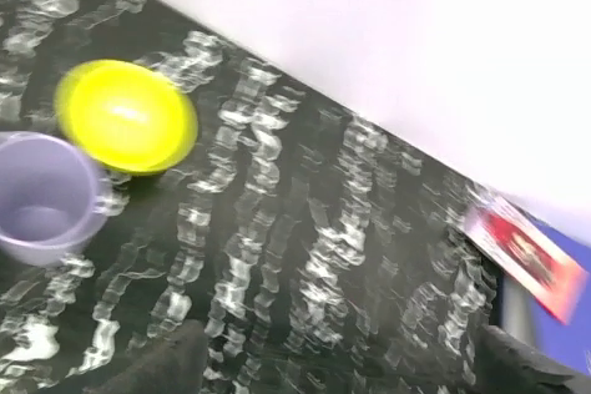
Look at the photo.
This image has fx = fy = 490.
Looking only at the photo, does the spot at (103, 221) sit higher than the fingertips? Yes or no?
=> Yes.
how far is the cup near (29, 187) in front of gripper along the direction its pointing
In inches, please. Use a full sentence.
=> The forward distance from the fingertips along the gripper's axis to the cup near (29, 187) is 9.6 inches.
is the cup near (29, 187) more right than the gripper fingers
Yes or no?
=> No
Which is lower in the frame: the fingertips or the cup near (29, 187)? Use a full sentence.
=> In the frame, the fingertips appear lower than the cup near (29, 187).
